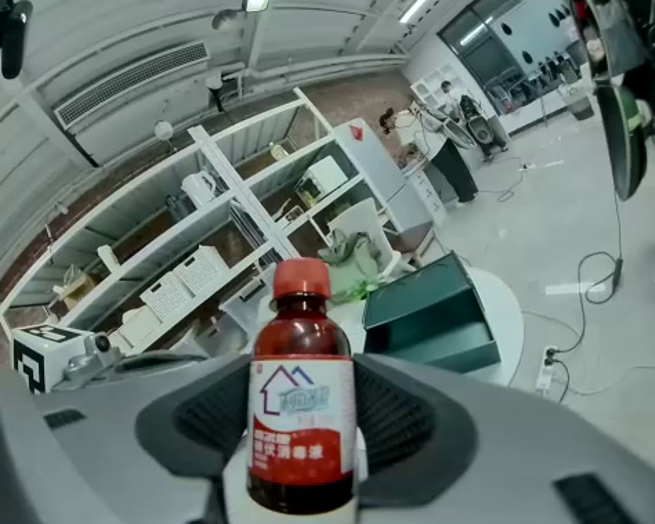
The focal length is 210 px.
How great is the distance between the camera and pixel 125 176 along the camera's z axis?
1.324 metres

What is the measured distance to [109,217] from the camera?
3.075ft

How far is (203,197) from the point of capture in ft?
3.803

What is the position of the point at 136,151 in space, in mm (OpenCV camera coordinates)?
(-1708, -998, 1284)

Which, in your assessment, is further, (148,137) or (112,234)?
(148,137)

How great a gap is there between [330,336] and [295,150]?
2.354m

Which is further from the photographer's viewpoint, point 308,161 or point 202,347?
point 308,161

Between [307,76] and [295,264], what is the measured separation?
300.1 centimetres

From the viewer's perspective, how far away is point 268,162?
197.0 centimetres

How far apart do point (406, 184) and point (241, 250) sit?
1.803 meters

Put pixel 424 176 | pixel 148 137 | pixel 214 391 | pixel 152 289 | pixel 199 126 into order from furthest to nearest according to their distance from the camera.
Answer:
1. pixel 424 176
2. pixel 148 137
3. pixel 199 126
4. pixel 152 289
5. pixel 214 391

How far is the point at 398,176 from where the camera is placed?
1.995m

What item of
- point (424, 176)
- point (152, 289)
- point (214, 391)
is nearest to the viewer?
point (214, 391)

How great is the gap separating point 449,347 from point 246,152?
2.082 m

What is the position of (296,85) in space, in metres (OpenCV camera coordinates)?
(-0.349, -2.291, 2.174)

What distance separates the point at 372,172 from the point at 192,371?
199.9cm

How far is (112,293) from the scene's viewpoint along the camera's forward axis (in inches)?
37.47

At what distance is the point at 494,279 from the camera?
40.3cm

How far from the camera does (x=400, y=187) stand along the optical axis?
1981mm

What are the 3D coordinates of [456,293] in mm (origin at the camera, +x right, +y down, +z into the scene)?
(239, 60, 360)

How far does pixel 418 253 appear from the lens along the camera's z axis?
1395 millimetres

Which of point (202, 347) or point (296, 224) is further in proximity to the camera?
point (296, 224)

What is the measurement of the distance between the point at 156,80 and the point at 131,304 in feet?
6.066
